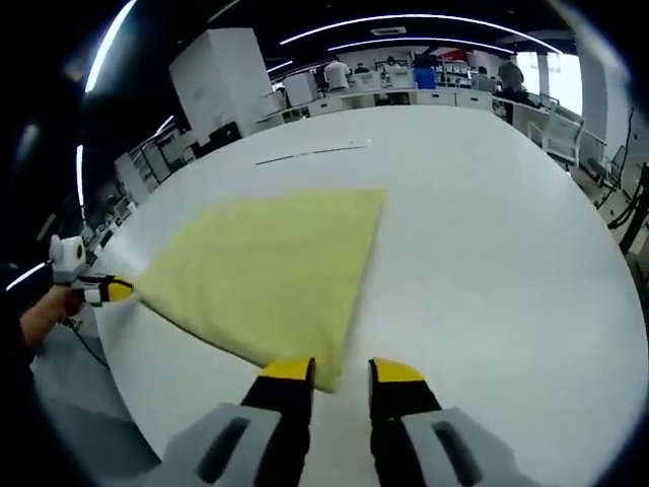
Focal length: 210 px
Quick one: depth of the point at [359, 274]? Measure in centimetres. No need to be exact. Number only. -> 17
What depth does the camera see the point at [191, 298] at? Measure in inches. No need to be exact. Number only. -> 8
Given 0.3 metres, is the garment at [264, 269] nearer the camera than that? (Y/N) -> Y
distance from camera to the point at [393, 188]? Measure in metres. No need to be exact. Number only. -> 0.25
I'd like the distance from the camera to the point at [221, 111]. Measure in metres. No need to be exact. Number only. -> 2.02
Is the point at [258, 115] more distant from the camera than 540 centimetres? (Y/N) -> N
